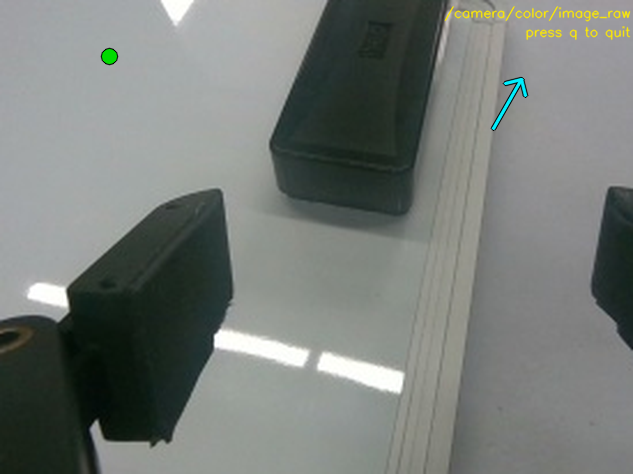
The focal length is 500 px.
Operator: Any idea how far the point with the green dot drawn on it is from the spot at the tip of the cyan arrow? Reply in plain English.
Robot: From the point with the green dot drawn on it to the spot at the tip of the cyan arrow it is 20.0 cm.
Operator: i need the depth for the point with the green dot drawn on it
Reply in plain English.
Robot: Along the camera's viewing axis, the point with the green dot drawn on it is 25.3 cm out.
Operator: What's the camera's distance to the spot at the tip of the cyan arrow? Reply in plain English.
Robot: The distance between the lens and the spot at the tip of the cyan arrow is 22.8 cm.
